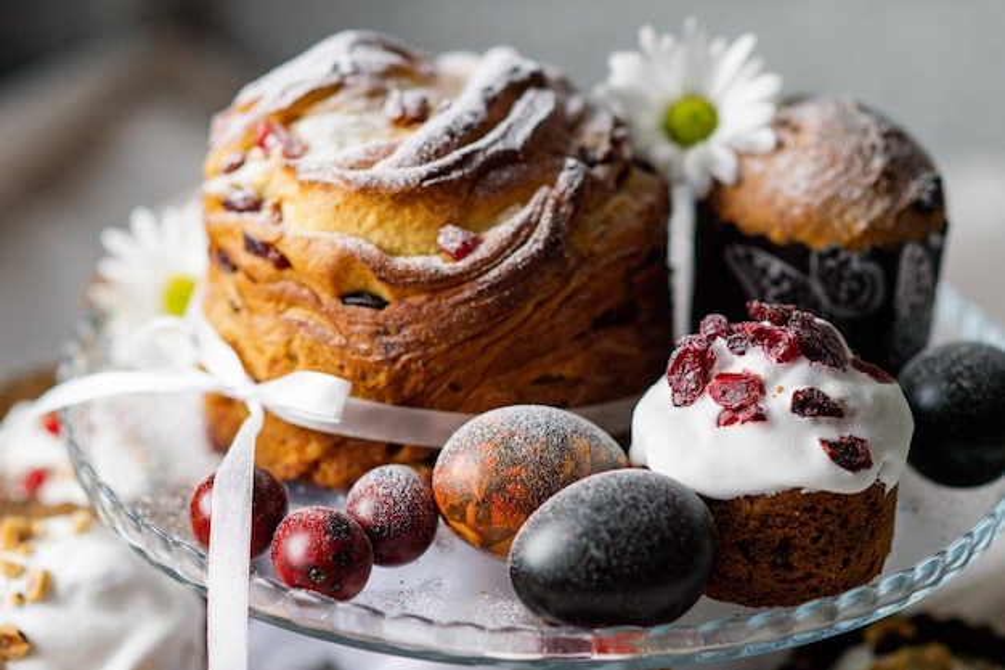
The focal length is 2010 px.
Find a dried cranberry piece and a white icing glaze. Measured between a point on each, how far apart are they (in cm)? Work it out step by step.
Dried cranberry piece: pixel (689, 370), depth ≈ 55.0 cm
White icing glaze: pixel (774, 436), depth ≈ 53.5 cm
Difference in the image plane ≈ 2.7 cm
Depth difference = 55.0 − 53.5 = 1.5 cm
Straight-line distance = √(difference in the image plane² + depth difference²) = √(2.7² + 1.5²) = 3.1 cm
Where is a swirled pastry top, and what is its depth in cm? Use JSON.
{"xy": [397, 140], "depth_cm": 61.5}
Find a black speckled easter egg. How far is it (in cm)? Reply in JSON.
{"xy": [615, 551], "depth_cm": 51.3}
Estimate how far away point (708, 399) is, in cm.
54.5
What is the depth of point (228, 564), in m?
0.55
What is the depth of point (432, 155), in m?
0.61
